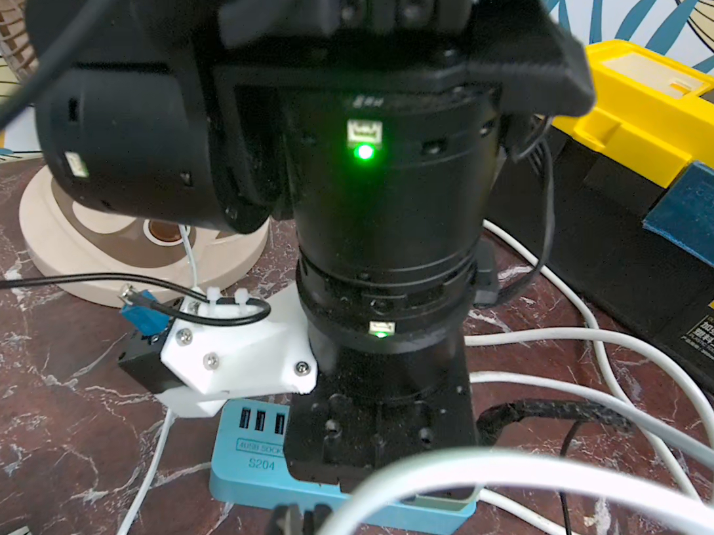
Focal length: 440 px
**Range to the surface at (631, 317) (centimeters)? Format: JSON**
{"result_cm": 46.0}

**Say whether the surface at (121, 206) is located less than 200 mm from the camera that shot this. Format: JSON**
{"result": true}

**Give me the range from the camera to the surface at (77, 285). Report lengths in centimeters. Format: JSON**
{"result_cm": 31.4}

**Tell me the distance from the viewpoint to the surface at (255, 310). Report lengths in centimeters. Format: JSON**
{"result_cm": 17.6}

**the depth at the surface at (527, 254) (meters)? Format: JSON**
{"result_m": 0.501}

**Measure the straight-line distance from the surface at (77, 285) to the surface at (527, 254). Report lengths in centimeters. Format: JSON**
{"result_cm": 43.7}

